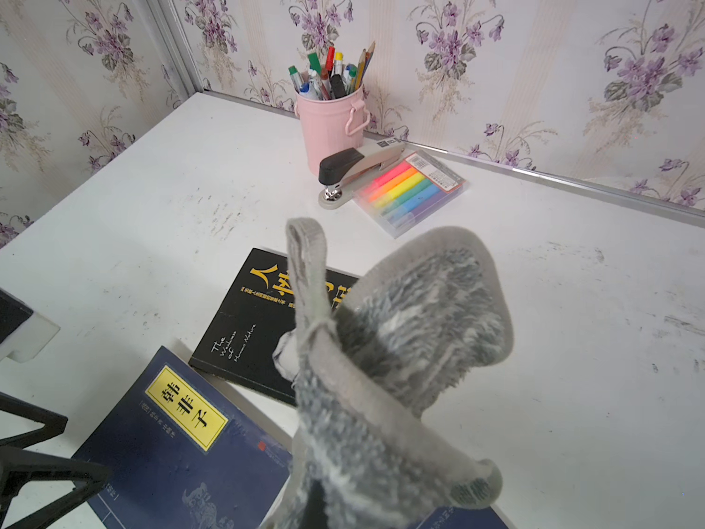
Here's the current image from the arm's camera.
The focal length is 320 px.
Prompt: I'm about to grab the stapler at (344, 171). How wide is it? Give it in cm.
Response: 5.9 centimeters

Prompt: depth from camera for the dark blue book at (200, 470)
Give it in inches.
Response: 11.3 inches

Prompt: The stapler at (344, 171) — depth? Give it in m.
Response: 0.437 meters

